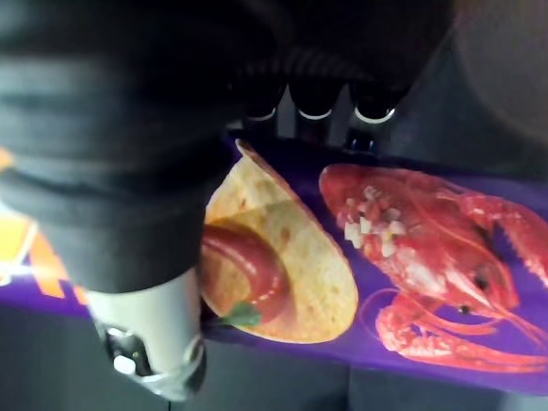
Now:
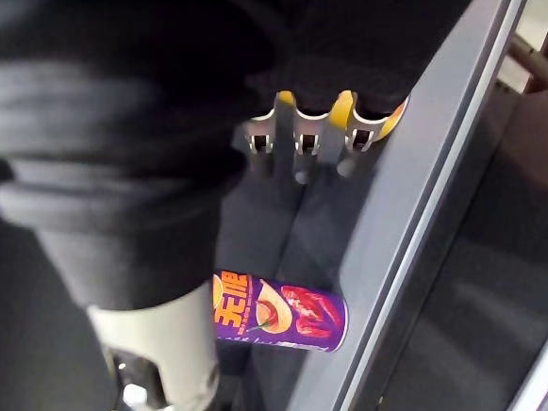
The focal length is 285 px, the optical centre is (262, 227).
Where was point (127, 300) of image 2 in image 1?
on the gripper
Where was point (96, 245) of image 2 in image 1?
on the gripper
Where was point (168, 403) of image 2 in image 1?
on the gripper
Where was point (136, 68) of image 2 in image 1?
on the gripper
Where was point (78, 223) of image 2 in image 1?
on the gripper
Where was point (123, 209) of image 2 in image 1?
on the gripper
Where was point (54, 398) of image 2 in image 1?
out of view
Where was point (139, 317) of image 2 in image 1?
on the gripper
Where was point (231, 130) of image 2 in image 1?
on the gripper
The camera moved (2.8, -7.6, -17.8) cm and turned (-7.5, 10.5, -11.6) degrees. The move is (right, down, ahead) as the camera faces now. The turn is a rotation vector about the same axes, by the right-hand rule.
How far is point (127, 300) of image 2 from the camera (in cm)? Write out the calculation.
Match in image 1: it moves with the camera, so can't triangulate
Depth by eye ≈ 6.6 cm
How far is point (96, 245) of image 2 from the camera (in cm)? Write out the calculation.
Match in image 1: it moves with the camera, so can't triangulate
Depth by eye ≈ 5.6 cm
